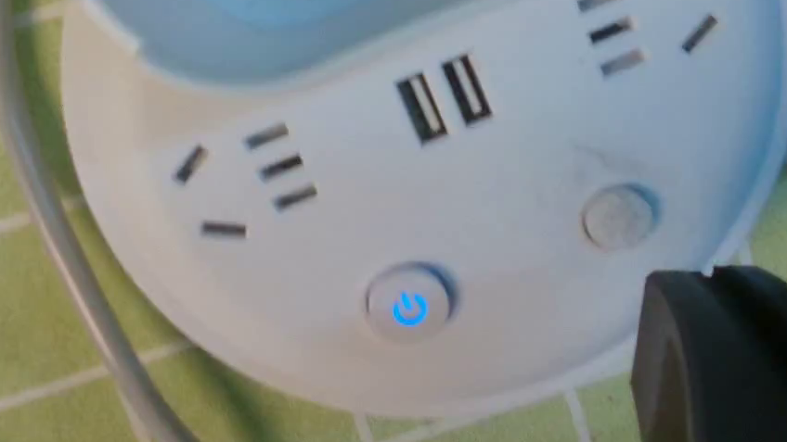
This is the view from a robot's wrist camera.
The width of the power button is 1.5 cm.
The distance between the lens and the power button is 15.3 cm.
